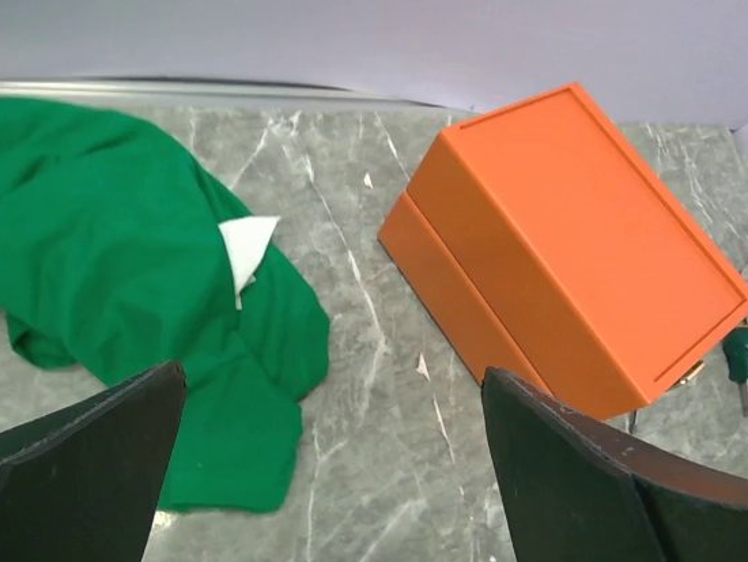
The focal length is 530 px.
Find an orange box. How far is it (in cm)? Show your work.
Location: (562, 268)
Edge pixels: (443, 130), (663, 391)
Apparent size = sqrt((663 - 443)^2 + (391 - 130)^2) = 341 px
Actual size ≈ 22.8 cm
Depth = focal length * actual size / apparent size = 530 * 22.8 / 341 = 35.4 cm
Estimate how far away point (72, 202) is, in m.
0.37
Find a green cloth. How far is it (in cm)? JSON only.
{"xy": [72, 218], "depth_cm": 36.5}
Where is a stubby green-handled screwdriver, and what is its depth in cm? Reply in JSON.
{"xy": [743, 344], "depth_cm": 55.7}
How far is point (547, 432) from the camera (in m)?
0.10
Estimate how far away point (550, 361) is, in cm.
37.9
